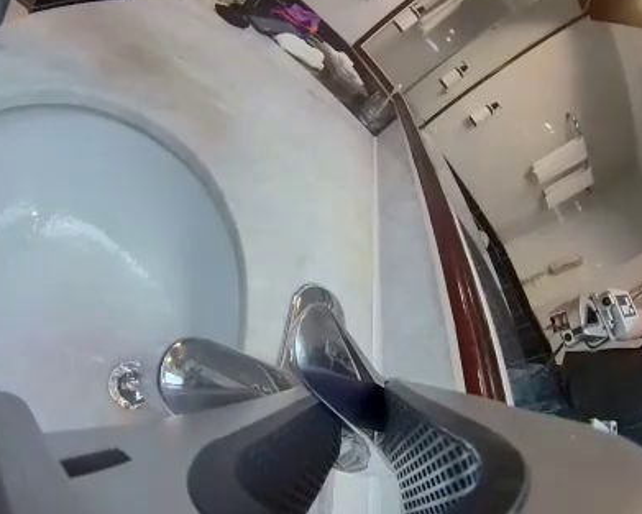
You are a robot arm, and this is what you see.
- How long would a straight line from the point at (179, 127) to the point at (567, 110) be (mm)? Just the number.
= 1664
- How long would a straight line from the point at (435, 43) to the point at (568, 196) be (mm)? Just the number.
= 1204
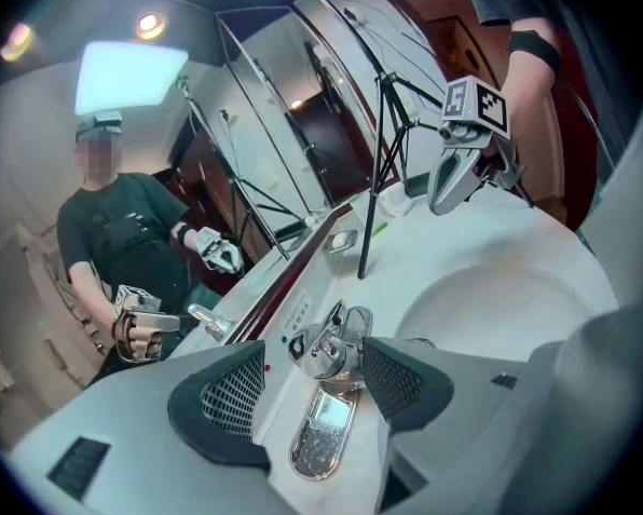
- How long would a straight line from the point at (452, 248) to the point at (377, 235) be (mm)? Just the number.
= 254
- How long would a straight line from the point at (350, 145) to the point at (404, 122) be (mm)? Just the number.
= 457
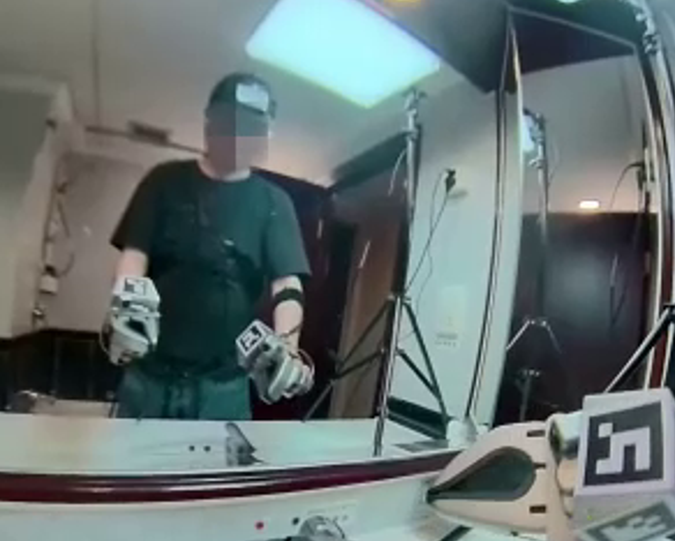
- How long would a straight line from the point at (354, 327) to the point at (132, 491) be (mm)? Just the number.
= 1636
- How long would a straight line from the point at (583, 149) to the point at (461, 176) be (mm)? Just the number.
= 399
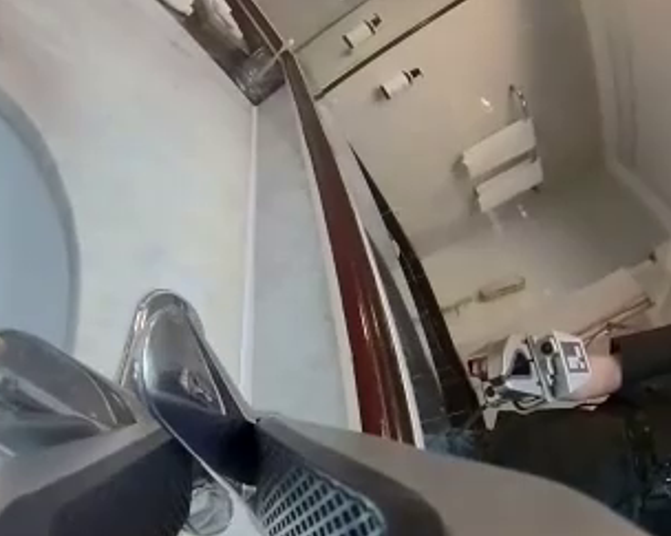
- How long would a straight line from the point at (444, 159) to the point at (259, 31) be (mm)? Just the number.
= 1002
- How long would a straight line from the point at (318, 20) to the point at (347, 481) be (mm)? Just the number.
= 1417
